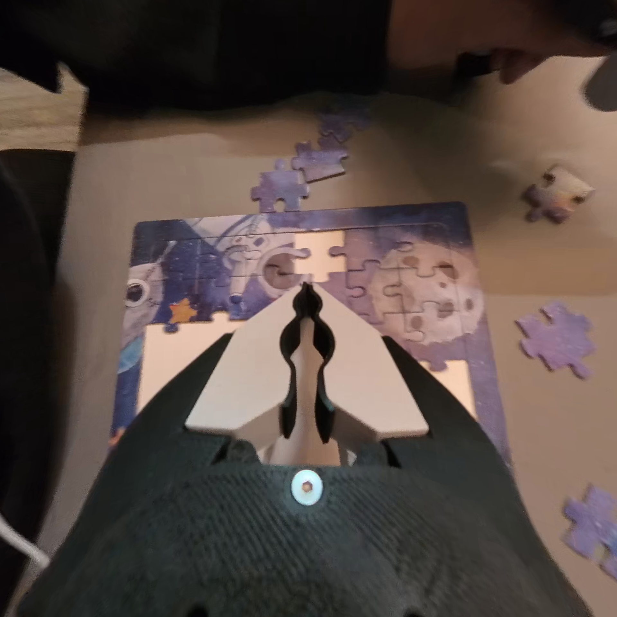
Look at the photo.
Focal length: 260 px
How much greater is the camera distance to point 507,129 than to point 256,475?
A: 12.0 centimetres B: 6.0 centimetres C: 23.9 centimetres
A
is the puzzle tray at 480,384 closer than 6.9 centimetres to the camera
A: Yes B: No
B
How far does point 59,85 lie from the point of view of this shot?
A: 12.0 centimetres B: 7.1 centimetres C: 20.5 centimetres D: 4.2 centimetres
C
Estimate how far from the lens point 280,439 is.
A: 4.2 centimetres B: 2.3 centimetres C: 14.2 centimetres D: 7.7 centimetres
C
